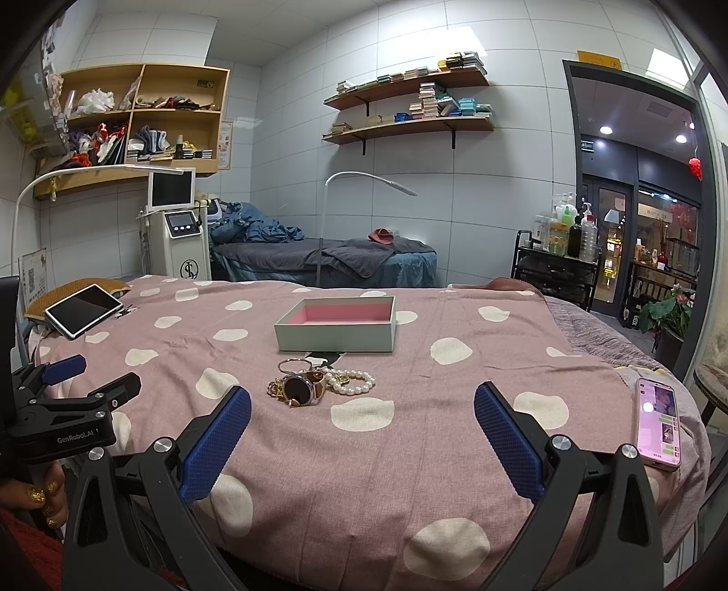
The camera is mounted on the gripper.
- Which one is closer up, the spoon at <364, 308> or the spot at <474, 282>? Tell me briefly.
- I can't spot any spoon.
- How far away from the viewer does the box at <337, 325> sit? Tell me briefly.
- From the viewpoint of this photo, the box at <337, 325> is 441 mm away.
